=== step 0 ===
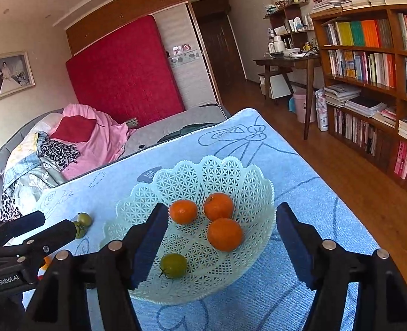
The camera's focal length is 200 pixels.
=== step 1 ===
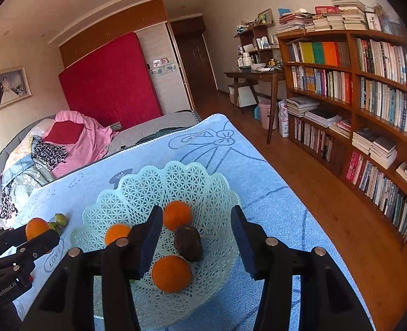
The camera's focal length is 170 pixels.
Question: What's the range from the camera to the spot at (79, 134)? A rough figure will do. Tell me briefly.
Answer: Its depth is about 1.4 meters.

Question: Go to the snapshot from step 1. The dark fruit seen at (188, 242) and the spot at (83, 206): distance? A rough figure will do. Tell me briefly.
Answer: Just about 0.3 meters.

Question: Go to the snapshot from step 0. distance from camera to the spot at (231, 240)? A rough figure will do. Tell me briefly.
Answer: Roughly 0.2 meters from the viewpoint.

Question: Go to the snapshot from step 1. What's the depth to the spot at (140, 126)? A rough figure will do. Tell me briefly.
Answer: I'd say 2.0 meters.

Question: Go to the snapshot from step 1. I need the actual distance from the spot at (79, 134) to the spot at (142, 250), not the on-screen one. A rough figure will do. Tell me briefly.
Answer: Approximately 1.9 meters.

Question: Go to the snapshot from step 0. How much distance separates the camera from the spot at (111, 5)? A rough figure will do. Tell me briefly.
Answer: It's about 2.3 meters away.

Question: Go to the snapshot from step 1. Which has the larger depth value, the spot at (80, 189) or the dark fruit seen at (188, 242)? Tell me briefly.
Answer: My answer is the spot at (80, 189).

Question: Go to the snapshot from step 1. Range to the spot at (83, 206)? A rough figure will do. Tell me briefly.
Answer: About 0.3 meters from the camera.

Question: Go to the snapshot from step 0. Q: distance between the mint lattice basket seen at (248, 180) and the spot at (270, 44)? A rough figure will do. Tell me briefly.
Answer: roughly 2.3 meters

